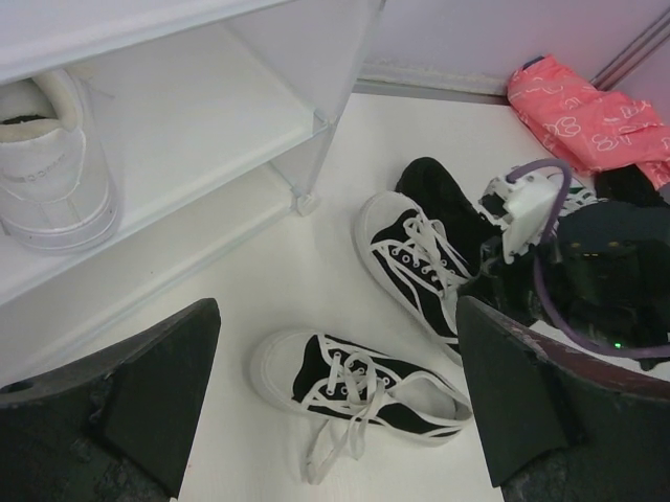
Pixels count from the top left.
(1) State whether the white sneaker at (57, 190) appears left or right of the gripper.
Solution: left
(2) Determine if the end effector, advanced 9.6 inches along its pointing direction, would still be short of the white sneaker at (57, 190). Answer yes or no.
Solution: No
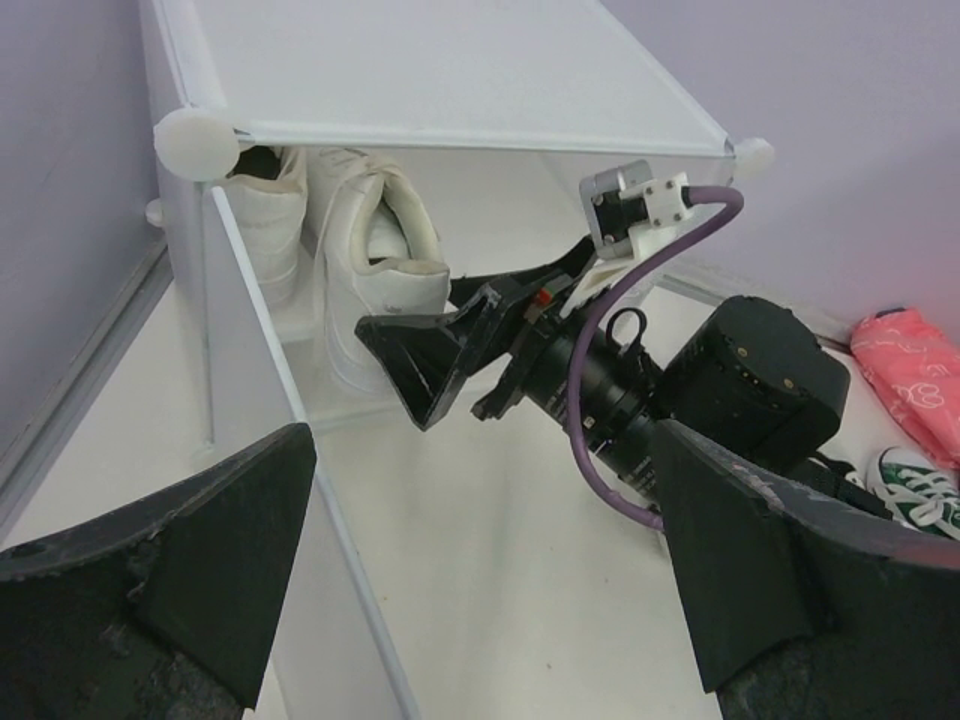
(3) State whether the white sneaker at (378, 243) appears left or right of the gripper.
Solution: left
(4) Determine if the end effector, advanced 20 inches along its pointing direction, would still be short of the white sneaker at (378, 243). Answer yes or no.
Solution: No
